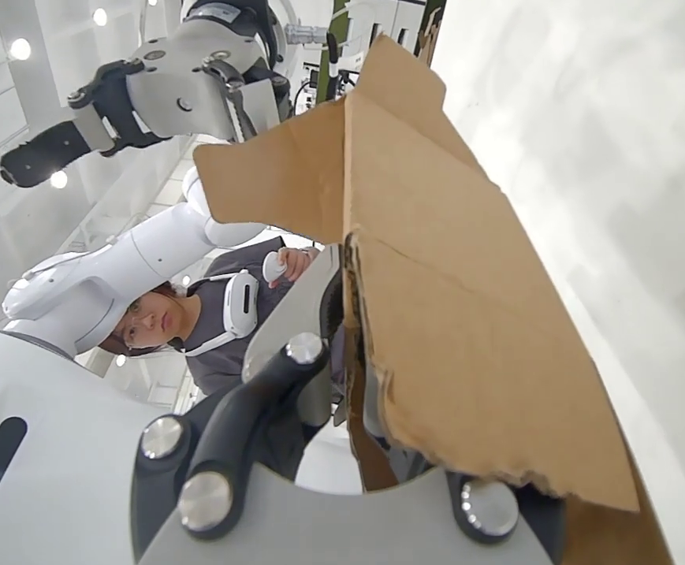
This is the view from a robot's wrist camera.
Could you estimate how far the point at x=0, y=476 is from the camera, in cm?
33.7 centimetres

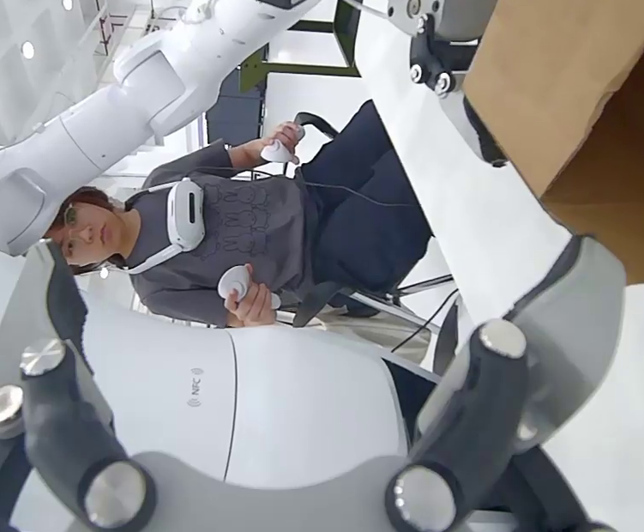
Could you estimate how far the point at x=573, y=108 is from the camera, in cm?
13.7 centimetres

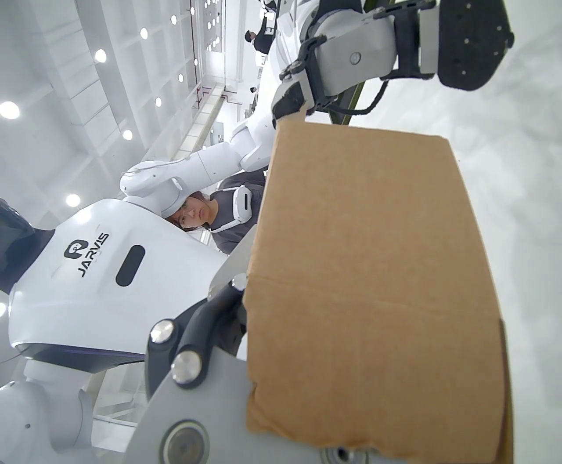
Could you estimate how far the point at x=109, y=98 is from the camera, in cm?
428.5 centimetres

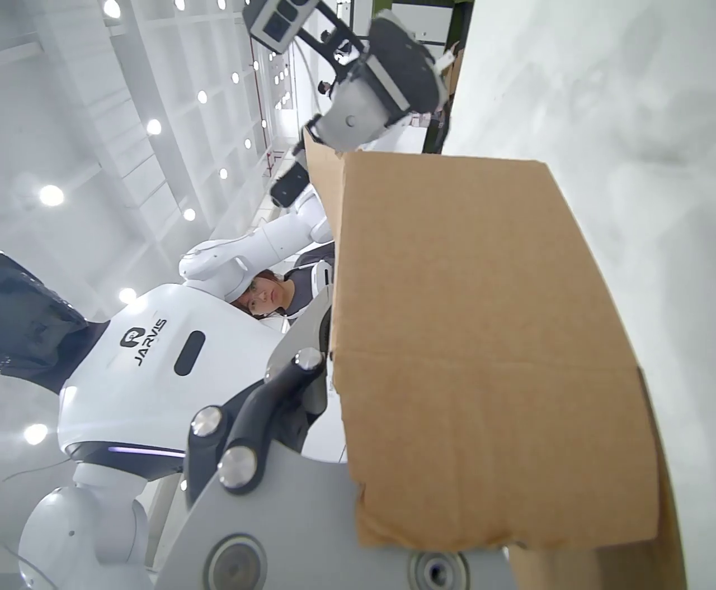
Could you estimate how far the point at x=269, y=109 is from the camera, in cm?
658.1 centimetres

